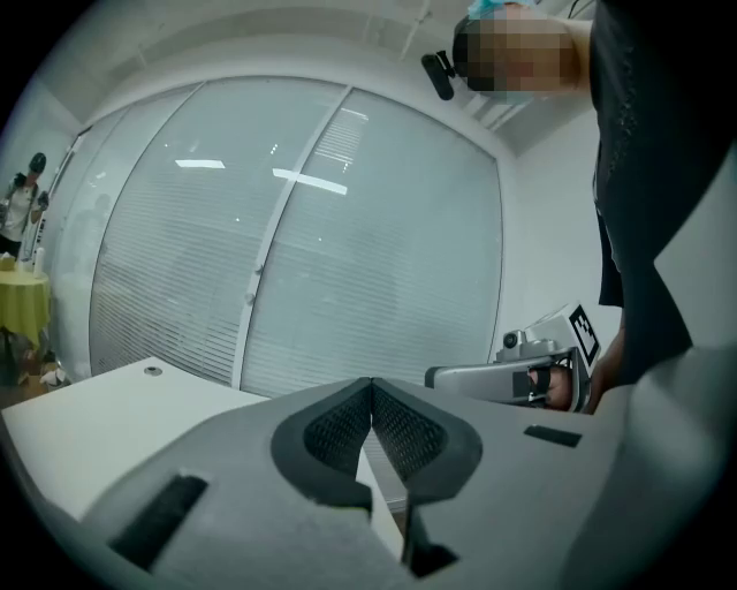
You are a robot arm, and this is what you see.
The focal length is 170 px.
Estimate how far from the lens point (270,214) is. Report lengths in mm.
540 millimeters.

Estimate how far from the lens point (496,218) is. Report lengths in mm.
814 millimeters.

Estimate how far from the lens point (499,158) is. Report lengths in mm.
884 millimeters.

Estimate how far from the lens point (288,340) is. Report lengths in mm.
542 millimeters.

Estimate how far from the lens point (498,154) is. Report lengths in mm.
887 millimeters.

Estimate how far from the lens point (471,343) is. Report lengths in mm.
712 millimeters.

